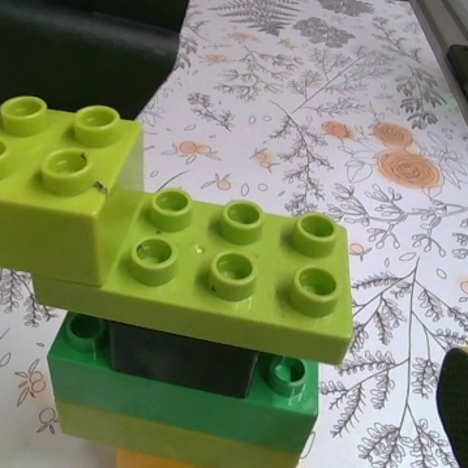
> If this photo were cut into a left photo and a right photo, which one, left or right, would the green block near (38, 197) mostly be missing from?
right
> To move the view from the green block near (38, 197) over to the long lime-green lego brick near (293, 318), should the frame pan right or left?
right
